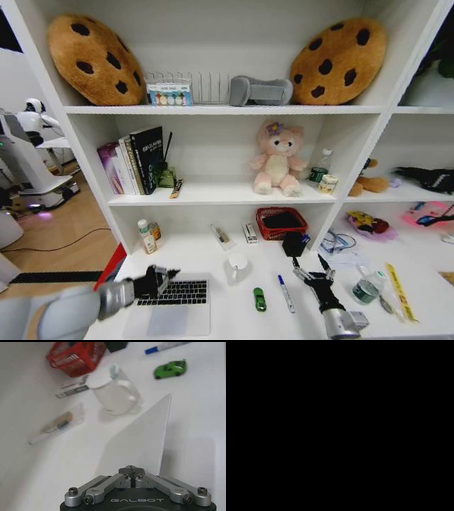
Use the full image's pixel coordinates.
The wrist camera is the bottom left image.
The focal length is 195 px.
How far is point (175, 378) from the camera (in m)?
0.49
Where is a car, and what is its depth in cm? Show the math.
Pixel: (169, 368)
Opposite edges: (154, 372), (186, 366)
Size in the image = sqrt((186 - 154)^2 + (372 - 366)^2) = 33 px
True size: about 8.7 cm
Distance = focal length * true size / size in the image = 195 * 8.7 / 33 = 51.4 cm
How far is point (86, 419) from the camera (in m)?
0.60
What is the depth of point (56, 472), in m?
0.52
